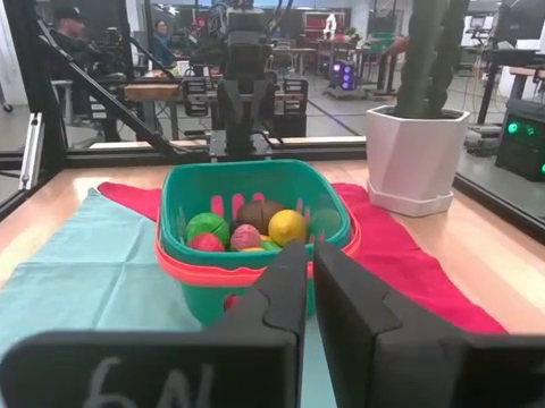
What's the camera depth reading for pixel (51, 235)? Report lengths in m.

0.471 m

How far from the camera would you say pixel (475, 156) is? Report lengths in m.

3.965 m

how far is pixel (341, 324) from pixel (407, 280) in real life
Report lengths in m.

0.343 m

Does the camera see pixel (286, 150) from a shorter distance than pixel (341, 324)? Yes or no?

no

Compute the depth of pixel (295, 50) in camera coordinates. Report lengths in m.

4.784 m

